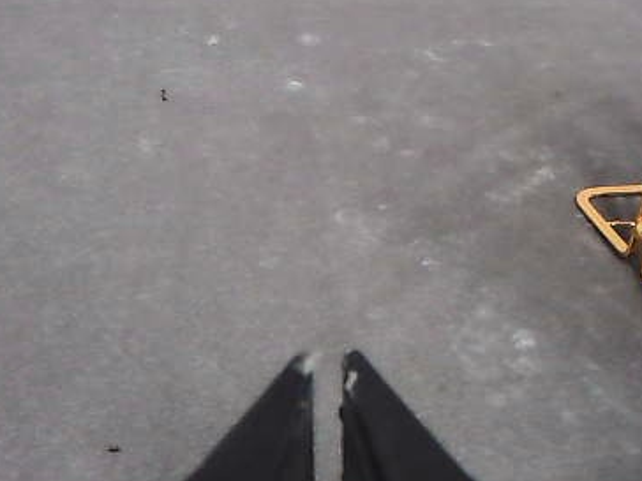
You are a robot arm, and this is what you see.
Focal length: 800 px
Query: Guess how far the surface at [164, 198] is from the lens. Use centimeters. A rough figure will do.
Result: Roughly 38 cm.
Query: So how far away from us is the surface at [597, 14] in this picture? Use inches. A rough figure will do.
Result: Roughly 24 in.
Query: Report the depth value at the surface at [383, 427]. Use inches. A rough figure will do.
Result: Roughly 4 in.
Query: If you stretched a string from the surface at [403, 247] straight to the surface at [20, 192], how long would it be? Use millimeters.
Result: Roughly 181 mm.
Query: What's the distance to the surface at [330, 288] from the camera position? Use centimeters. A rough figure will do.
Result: Roughly 33 cm.
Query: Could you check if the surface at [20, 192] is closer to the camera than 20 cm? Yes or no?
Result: No.
